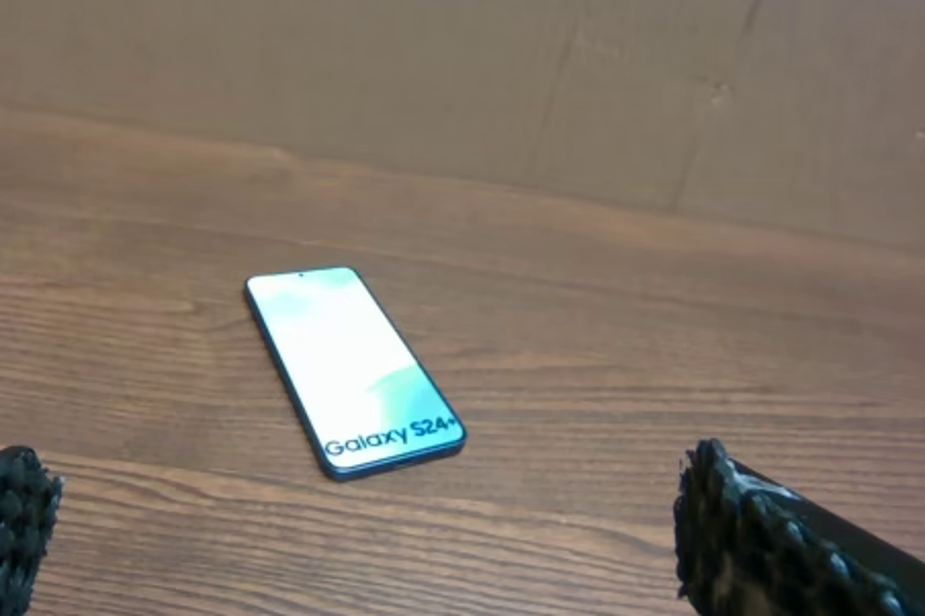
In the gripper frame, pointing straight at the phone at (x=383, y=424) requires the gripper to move down.
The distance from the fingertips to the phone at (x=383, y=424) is 9.4 inches.
